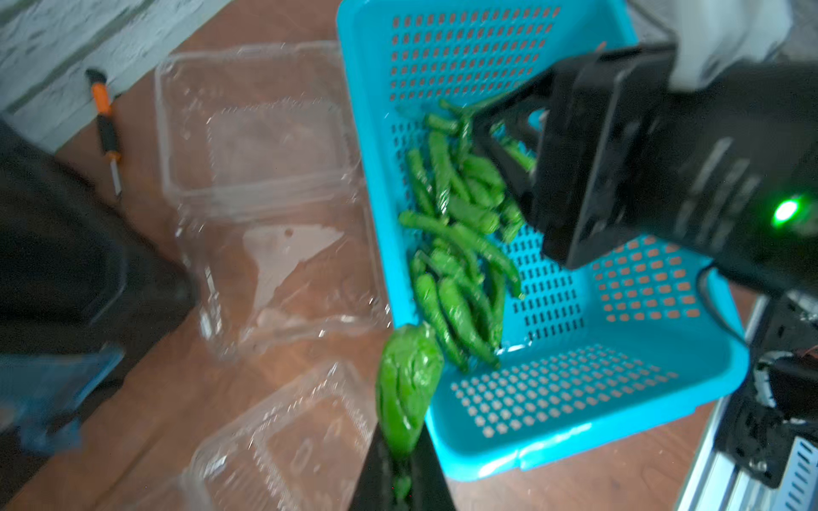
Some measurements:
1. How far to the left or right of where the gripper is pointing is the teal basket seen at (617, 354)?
right 197 mm
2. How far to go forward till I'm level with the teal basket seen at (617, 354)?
136 mm
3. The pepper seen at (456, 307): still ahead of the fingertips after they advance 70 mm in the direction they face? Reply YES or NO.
YES
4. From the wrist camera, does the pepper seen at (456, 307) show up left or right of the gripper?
right
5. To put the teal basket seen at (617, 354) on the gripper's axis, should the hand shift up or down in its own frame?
down
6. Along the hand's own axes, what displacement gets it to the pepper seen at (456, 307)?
right 46 mm; down 66 mm; forward 151 mm
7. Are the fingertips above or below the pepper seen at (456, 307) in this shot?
below
